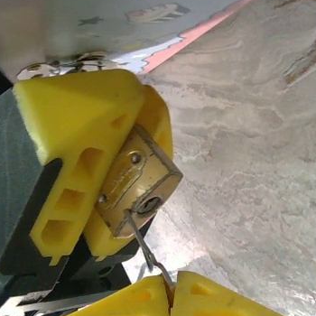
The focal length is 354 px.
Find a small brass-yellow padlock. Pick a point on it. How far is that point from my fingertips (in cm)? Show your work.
Where the fingertips would meet: pixel (169, 293), depth ≈ 9.3 cm
Small brass-yellow padlock: pixel (138, 181), depth ≈ 10.9 cm
Ahead = object depth - fingertip depth = 10.9 - 9.3 = 1.6 cm
Right of the fingertips ≈ -0.9 cm
Down from the fingertips ≈ -2.9 cm
Straight-line distance = sqrt(ahead^2 + right^2 + down^2) = sqrt(1.6^2 + (-0.9)^2 + (-2.9)^2) = 3.4 cm
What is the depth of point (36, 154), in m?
0.10
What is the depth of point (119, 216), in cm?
11.1
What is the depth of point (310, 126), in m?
0.10
